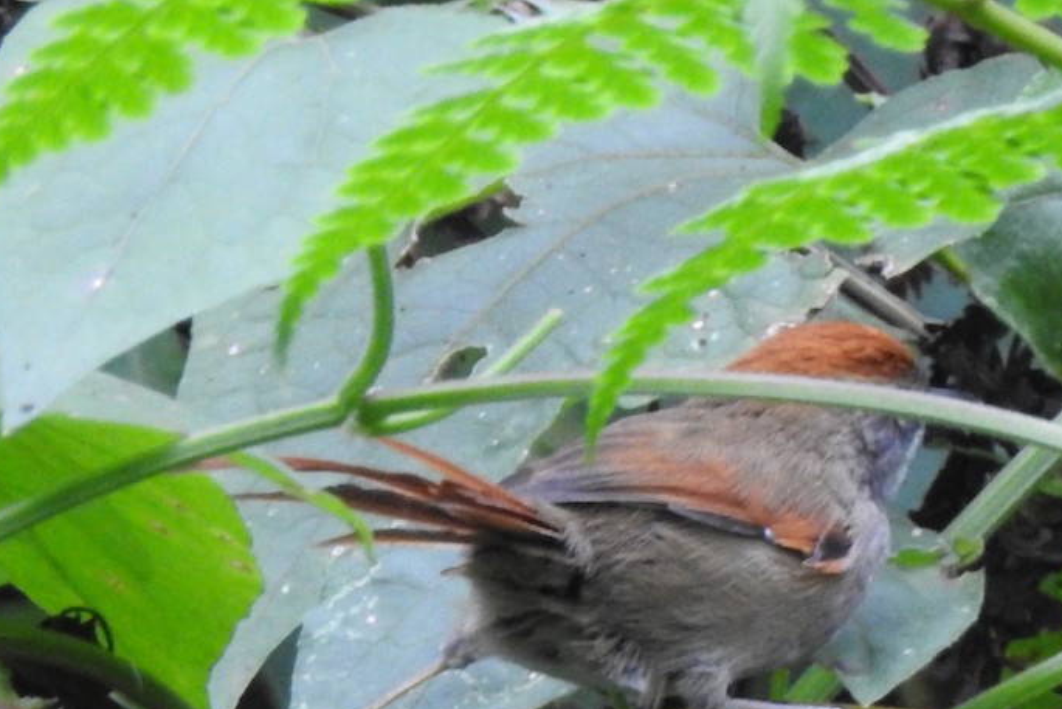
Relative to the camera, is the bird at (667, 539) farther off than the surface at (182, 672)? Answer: Yep.
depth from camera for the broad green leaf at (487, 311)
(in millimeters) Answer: It's about 372 millimeters away.
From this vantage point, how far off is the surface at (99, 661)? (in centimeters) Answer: Estimated at 32.8 centimeters.
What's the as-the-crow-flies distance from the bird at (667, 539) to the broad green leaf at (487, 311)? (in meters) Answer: roughly 0.061 meters
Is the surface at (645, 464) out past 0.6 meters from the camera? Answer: Nope.
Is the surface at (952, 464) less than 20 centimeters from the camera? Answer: Nope.
